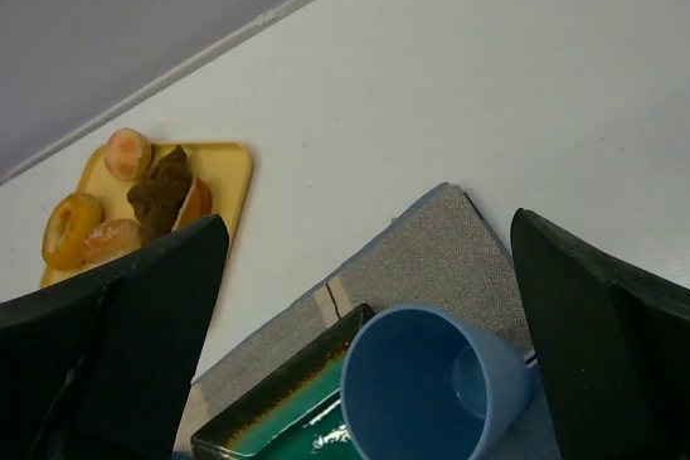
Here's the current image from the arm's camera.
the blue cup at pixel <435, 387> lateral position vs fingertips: Right by 0.040 m.
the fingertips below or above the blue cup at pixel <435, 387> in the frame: Above.
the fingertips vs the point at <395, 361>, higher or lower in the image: Higher.
